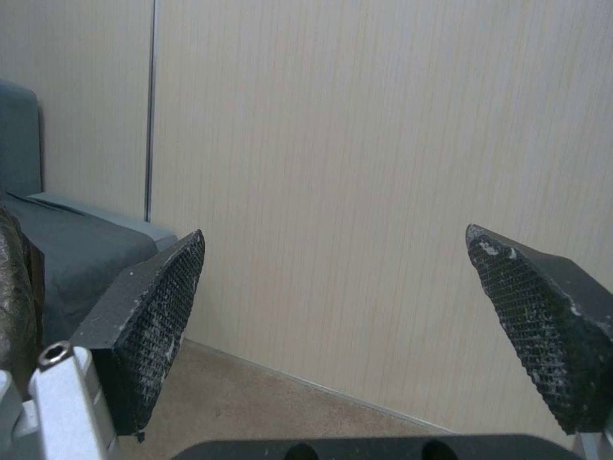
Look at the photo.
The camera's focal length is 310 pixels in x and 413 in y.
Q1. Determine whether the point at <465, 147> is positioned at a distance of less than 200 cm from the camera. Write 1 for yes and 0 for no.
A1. 1

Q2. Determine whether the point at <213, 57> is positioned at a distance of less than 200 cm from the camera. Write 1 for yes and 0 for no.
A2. 1

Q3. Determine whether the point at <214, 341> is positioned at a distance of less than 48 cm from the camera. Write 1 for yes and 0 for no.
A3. 0

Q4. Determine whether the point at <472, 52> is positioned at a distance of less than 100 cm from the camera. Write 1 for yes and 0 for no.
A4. 1

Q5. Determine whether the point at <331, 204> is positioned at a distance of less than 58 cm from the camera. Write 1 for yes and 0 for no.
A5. 0

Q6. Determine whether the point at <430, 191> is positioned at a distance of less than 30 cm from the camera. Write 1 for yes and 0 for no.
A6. 0

